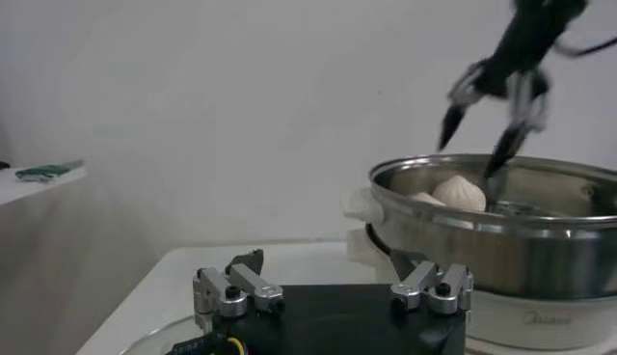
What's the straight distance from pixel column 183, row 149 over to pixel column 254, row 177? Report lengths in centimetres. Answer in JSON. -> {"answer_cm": 16.6}
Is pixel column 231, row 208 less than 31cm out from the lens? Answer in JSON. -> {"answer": false}
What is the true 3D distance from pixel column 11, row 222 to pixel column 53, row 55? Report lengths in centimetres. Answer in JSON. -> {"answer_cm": 41.0}
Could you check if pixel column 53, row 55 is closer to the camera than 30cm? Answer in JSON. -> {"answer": false}
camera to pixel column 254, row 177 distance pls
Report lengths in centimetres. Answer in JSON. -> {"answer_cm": 71.5}
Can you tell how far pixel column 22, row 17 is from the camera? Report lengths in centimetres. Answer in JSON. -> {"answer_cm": 63.2}
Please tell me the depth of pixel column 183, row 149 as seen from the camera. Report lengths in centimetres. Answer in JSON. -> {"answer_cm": 70.1}
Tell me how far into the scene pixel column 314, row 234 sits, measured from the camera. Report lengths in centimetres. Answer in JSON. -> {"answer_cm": 74.7}
